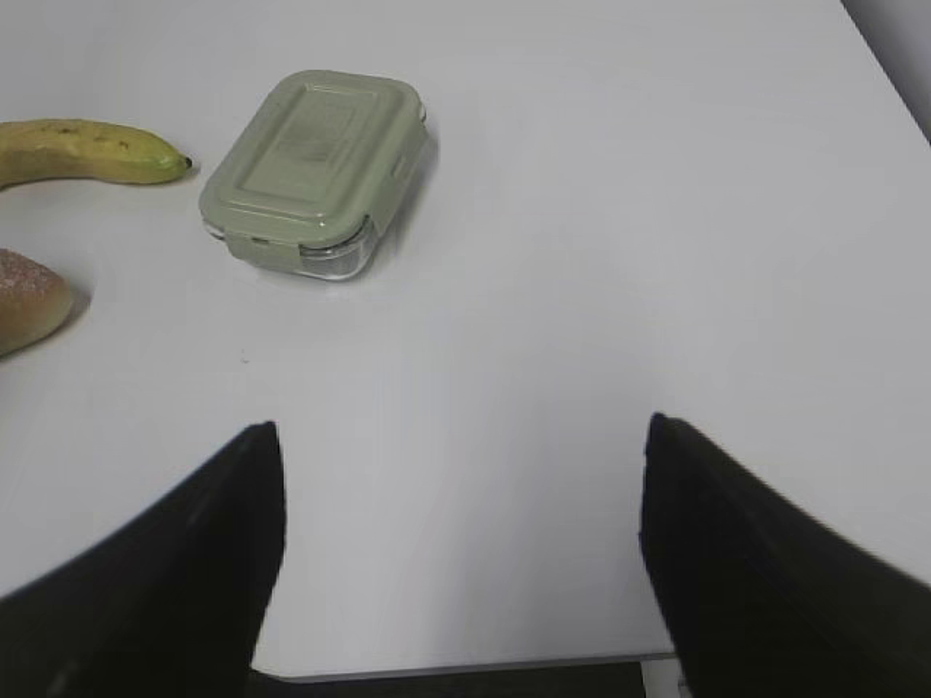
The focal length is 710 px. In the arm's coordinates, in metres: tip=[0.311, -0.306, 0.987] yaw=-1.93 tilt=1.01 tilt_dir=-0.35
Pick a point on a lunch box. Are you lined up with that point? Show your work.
Lunch box: pixel (313, 173)
Where the gripper would land if it went straight down: (457, 667)
Error right in the picture ≈ -0.081 m
Error up in the picture ≈ 0.249 m
Picture right, in the arm's axes = (cos(yaw), sin(yaw)) = (cos(-1.93), sin(-1.93)) = (-0.352, -0.936)
Picture up, in the arm's axes = (-sin(yaw), cos(yaw)) = (0.936, -0.352)
Move = error right × picture right + error up × picture up = -0.081 × (-0.352, -0.936) + 0.249 × (0.936, -0.352) = (0.262, -0.012) m
Target = tip + move = (0.311, -0.306) + (0.262, -0.012) = (0.573, -0.318) m
Length of the move = √(0.262² + (-0.012)²) = 0.262 m
Lined up (within 0.02 m)? 0.262 ≥ 0.02, so no
